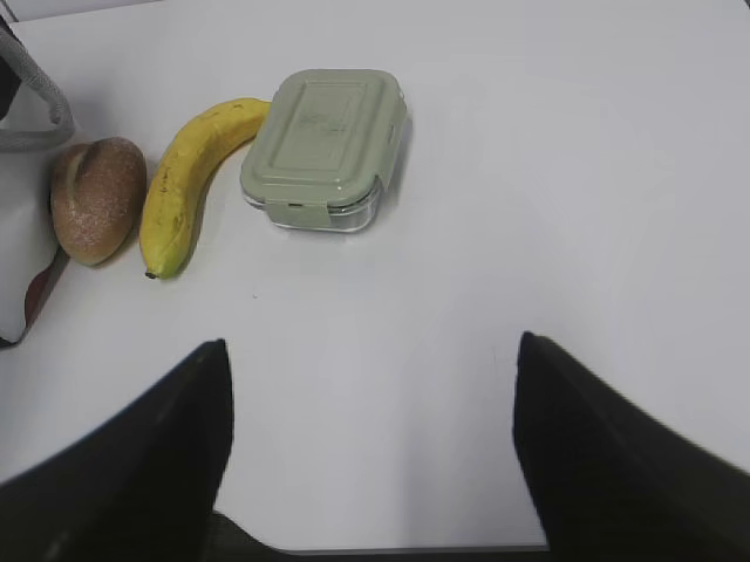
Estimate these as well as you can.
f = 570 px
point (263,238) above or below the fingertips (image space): above
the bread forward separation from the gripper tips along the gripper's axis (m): 0.320
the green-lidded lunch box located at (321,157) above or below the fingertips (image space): above
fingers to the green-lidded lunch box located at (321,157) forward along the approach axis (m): 0.304
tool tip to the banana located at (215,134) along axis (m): 0.392
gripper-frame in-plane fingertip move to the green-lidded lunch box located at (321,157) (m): 0.030 to the left / 0.030 down
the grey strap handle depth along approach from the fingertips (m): 0.302
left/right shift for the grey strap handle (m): 0.239 to the left
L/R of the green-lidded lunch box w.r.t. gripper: left
